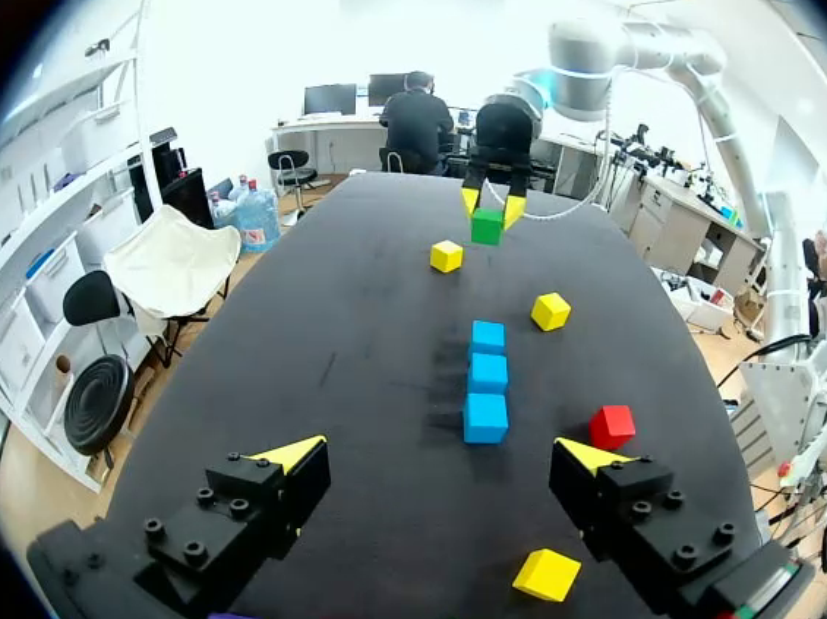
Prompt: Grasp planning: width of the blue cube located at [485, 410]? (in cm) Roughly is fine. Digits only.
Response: 3

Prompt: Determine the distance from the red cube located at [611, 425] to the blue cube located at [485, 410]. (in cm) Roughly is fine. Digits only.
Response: 11

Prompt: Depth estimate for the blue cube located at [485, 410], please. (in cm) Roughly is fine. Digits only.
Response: 23

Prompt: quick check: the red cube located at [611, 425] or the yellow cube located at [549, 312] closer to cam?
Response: red cube

